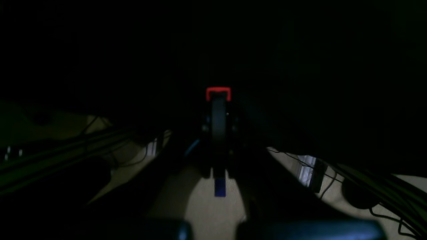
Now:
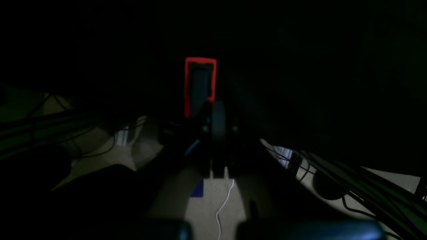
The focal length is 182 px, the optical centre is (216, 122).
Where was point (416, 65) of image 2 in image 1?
[407, 78]
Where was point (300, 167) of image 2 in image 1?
[325, 175]
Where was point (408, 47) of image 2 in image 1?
[398, 64]
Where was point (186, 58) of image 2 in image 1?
[207, 88]
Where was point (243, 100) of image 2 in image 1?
[254, 116]
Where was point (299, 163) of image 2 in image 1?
[323, 170]
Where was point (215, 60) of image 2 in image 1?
[229, 88]
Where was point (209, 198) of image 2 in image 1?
[234, 206]
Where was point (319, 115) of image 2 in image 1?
[320, 126]
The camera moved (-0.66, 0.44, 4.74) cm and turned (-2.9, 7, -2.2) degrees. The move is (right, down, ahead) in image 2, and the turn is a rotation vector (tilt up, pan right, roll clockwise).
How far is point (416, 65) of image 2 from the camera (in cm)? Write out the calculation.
Same point in image 1: (407, 78)
Lens distortion: too large to triangulate
Estimated depth: about 17.6 cm
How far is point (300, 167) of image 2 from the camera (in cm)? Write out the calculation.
Same point in image 1: (325, 175)
Lens distortion: small
With the camera's turn undone = (325, 175) rotated by (2.9, -7, 2.2) degrees = (294, 166)
Shift in x = 294 - 300 = -6 px, too small to triangulate
Estimated depth: about 97.1 cm
